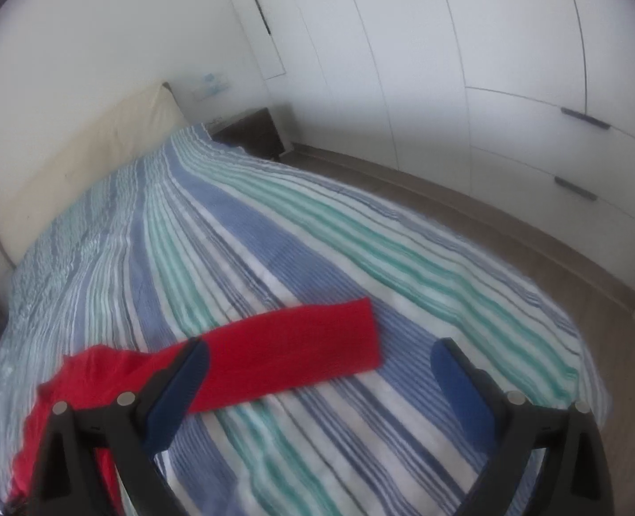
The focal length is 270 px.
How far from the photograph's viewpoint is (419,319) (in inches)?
8.57

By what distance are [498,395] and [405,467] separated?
0.124 m

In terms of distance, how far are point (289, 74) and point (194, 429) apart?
1683mm

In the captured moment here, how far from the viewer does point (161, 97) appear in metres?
1.197

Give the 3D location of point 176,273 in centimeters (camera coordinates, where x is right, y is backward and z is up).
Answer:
(-22.3, -39.1, -2.4)

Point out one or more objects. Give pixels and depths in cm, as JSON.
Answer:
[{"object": "bedspread", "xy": [404, 233], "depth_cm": 30.0}]

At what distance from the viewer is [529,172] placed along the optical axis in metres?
0.616

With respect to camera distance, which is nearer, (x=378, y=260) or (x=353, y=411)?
(x=353, y=411)

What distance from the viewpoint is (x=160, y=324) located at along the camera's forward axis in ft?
1.081

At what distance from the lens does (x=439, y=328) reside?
8.03 inches

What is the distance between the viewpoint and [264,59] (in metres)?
1.415

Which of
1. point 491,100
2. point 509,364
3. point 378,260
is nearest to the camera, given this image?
point 509,364

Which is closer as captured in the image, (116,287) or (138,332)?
(138,332)

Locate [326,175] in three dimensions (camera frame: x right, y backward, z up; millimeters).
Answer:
(50, -1526, 478)

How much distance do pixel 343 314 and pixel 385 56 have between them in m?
0.974

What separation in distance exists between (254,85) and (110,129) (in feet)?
3.333

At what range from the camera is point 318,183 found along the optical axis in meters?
0.421

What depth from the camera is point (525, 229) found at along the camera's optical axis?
750 mm
